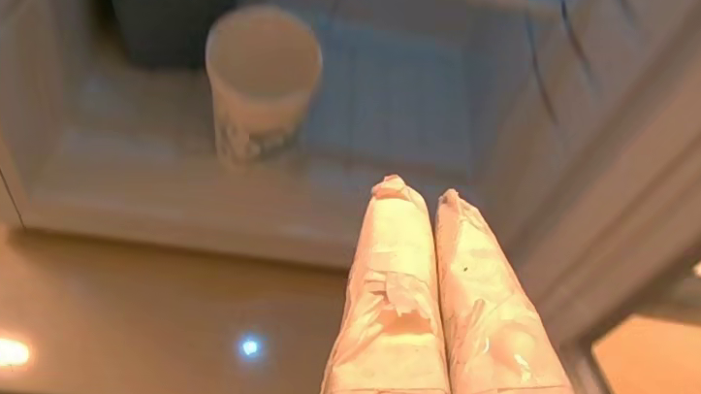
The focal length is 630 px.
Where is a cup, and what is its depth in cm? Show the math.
Location: (261, 80)
Edges: (257, 5), (274, 150)
Size in the image = √((274 − 257)² + (150 − 5)²) = 146 px
True size ≈ 8.7 cm
Distance from the camera = focal length × true size ÷ size in the image = 630 × 8.7 ÷ 146 = 37.5 cm
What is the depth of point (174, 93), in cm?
46.4
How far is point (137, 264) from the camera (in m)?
0.451
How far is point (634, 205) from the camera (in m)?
0.298
